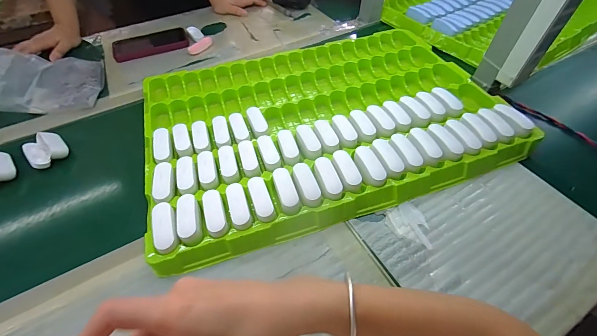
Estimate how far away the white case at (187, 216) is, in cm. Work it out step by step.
Edges: (186, 194), (190, 246)
True span ≈ 6.5 cm
Span in pixels = √((190 - 186)² + (246 - 194)²) = 52 px
Focal length ≈ 290 px
Depth = focal length × true span / span in pixels = 290 × 6.5 / 52 = 36.2 cm
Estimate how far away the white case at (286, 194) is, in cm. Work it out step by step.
Edges: (278, 168), (294, 214)
True span ≈ 6.5 cm
Span in pixels = √((294 - 278)² + (214 - 168)²) = 49 px
Depth = focal length × true span / span in pixels = 290 × 6.5 / 49 = 38.5 cm
